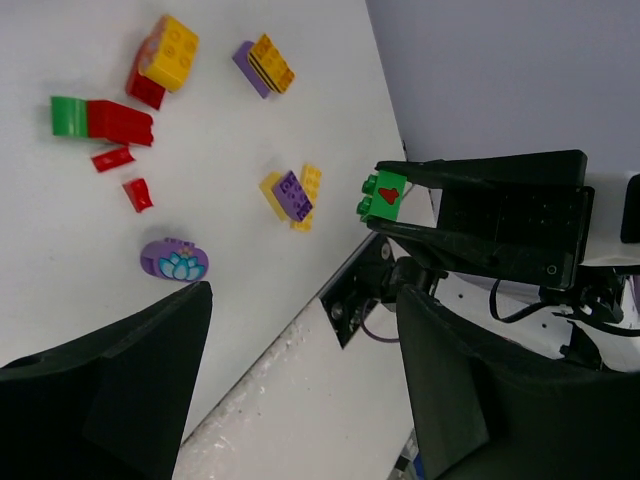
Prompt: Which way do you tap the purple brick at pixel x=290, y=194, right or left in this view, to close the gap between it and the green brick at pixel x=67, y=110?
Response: left

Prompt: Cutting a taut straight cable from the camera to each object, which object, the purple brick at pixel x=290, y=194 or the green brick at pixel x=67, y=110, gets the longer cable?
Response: the purple brick

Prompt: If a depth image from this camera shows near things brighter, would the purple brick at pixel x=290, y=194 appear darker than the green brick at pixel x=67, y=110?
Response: yes

